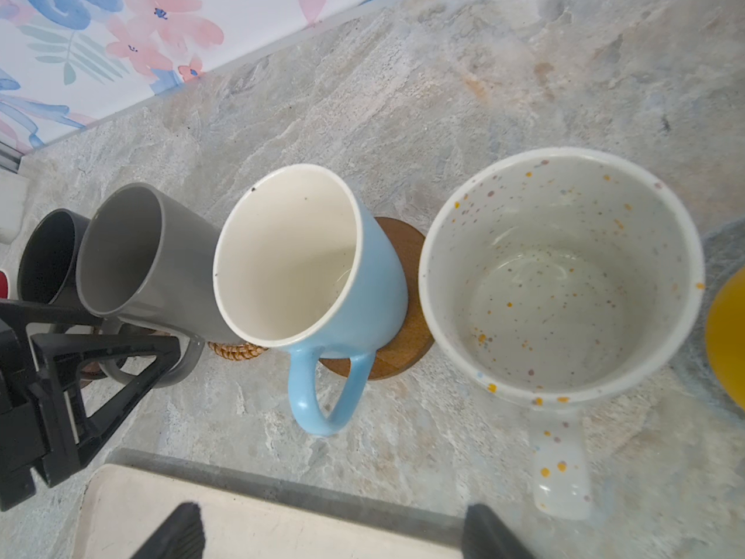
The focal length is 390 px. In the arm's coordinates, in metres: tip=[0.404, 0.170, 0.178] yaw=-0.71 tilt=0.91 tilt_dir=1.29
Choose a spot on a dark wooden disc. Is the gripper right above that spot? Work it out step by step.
Dark wooden disc: pixel (412, 348)
Where the gripper would land: (456, 477)
Offset right in the image ≈ -0.017 m
Offset up in the image ≈ 0.071 m
Image right, in the arm's axes = (cos(yaw), sin(yaw)) = (cos(-0.71), sin(-0.71)) = (0.758, -0.652)
Image up, in the arm's axes = (-sin(yaw), cos(yaw)) = (0.652, 0.758)
Move = offset right × image right + offset up × image up = -0.017 × (0.758, -0.652) + 0.071 × (0.652, 0.758) = (0.033, 0.065) m
Target = tip + move = (0.404, 0.170) + (0.033, 0.065) = (0.437, 0.235) m
Length of the move = √(0.033² + 0.065²) = 0.073 m
Lined up (within 0.02 m)? 0.073 ≥ 0.02, so no
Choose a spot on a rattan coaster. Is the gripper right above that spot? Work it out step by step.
Rattan coaster: pixel (234, 351)
Where the gripper would land: (456, 477)
Offset right in the image ≈ -0.168 m
Offset up in the image ≈ 0.086 m
Image right, in the arm's axes = (cos(yaw), sin(yaw)) = (cos(-0.71), sin(-0.71)) = (0.758, -0.652)
Image up, in the arm's axes = (-sin(yaw), cos(yaw)) = (0.652, 0.758)
Move = offset right × image right + offset up × image up = -0.168 × (0.758, -0.652) + 0.086 × (0.652, 0.758) = (-0.071, 0.175) m
Target = tip + move = (0.404, 0.170) + (-0.071, 0.175) = (0.333, 0.345) m
Length of the move = √((-0.071)² + 0.175²) = 0.189 m
Lined up (within 0.02 m)? 0.189 ≥ 0.02, so no
